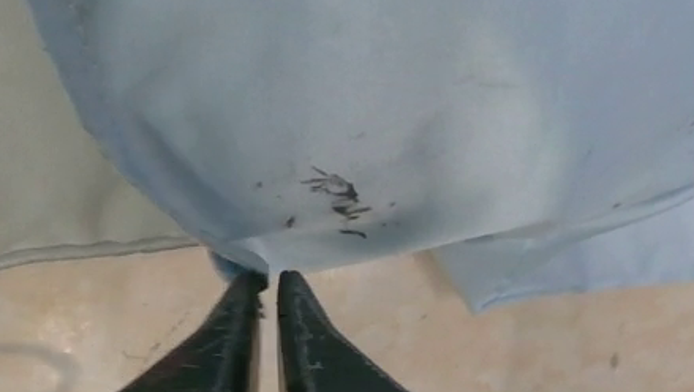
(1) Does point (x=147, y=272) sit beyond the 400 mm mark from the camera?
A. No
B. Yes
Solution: A.
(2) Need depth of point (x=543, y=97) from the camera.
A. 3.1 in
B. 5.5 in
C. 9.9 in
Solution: B.
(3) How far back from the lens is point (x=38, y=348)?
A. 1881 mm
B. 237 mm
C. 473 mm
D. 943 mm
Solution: B.
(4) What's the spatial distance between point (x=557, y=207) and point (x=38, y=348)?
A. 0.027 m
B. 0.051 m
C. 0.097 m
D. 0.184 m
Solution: D.
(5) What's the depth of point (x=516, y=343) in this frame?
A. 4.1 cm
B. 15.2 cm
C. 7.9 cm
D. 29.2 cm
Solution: D.
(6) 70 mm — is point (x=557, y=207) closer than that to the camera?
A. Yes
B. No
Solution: B.
